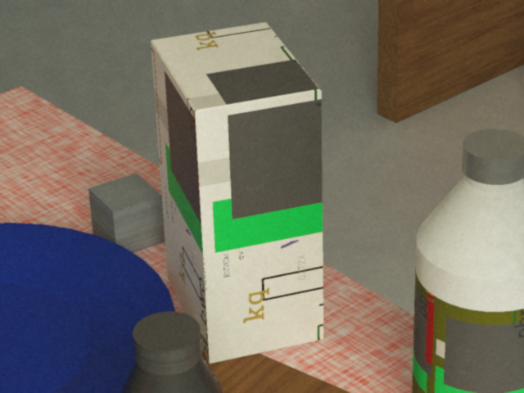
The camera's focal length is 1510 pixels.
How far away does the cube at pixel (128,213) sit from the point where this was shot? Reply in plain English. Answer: It's 92.3 centimeters away.
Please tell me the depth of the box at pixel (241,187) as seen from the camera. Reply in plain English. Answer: About 78.7 centimeters from the camera.
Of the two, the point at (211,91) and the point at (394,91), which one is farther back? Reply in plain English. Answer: The point at (394,91), I'd say.
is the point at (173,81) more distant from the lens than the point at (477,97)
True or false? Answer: false
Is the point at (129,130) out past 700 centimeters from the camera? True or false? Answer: false
